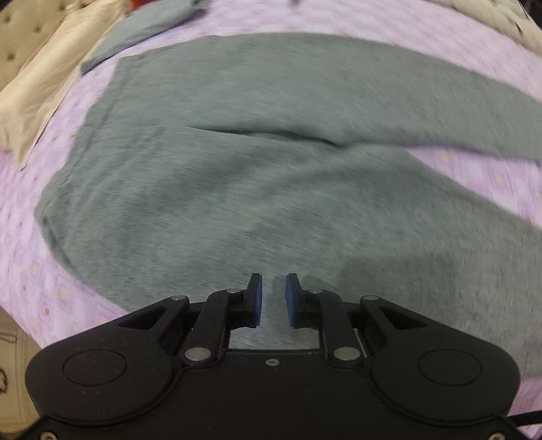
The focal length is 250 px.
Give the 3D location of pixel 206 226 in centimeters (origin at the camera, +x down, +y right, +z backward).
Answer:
(0.1, -5.3, -19.8)

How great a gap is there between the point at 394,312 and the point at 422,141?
0.656ft

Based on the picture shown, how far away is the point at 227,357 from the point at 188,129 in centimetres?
22.7

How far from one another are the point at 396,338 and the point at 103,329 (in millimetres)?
91

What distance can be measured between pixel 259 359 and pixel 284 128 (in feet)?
0.662

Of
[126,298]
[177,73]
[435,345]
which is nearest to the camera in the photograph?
[435,345]

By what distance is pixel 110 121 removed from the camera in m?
0.258

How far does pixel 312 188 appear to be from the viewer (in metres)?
0.196

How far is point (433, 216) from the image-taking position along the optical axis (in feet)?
0.591

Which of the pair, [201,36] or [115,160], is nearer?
[115,160]

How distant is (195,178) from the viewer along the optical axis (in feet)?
0.694

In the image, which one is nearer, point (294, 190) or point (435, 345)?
point (435, 345)

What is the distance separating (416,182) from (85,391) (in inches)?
9.41

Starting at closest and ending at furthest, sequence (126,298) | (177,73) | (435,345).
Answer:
(435,345) < (126,298) < (177,73)

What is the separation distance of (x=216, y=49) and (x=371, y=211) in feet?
0.995

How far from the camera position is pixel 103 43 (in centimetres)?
39.9

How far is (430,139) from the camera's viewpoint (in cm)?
21.2

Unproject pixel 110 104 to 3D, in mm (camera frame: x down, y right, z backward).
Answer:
(-169, -227, -271)

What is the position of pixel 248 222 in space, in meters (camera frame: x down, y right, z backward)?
(-0.002, -0.018, -0.194)

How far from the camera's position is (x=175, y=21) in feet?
1.130

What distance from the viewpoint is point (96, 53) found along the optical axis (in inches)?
14.92

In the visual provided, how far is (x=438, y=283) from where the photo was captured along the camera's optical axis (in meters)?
0.162
